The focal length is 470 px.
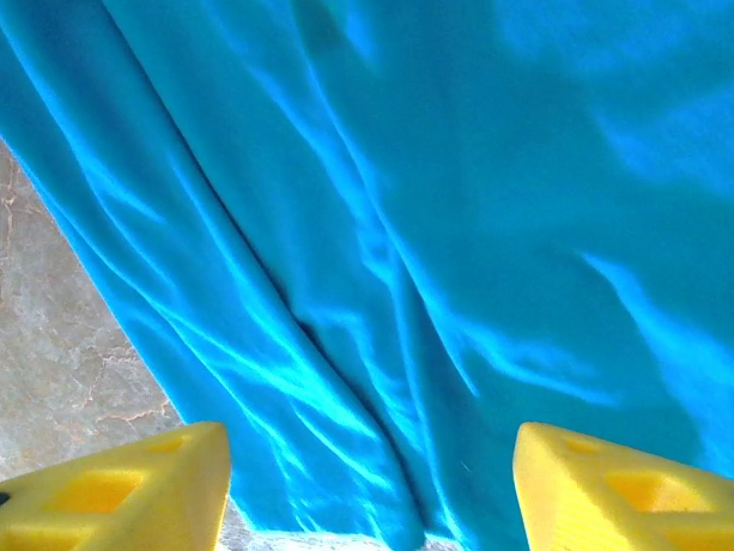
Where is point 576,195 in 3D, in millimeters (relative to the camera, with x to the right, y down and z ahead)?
(47, -18, 104)

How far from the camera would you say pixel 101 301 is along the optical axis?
0.225 metres

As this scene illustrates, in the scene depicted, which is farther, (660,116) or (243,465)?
(243,465)

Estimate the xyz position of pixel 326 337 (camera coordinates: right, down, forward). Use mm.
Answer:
(-14, 21, 158)

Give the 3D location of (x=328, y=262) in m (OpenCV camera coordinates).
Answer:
(-0.012, -0.004, 0.143)

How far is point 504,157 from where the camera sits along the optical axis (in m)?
0.108

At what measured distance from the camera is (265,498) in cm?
22.4

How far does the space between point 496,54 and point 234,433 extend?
0.186m

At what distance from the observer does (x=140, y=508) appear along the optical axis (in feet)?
0.202

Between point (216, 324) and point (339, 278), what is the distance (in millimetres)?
61

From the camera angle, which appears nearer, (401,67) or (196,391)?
(401,67)

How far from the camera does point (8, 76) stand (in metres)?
0.170

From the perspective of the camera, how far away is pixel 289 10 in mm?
115

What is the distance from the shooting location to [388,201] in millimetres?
126

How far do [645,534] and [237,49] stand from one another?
135mm

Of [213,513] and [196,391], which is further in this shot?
[196,391]

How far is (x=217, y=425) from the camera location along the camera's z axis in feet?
0.290

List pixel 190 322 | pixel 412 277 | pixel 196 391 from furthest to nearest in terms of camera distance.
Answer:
pixel 196 391 > pixel 190 322 > pixel 412 277

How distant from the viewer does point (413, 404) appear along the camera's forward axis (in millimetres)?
155

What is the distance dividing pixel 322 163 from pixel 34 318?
0.230m

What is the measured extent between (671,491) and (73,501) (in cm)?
8.8

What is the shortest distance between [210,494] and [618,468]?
0.225 ft

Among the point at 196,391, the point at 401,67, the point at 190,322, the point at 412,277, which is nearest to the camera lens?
the point at 401,67
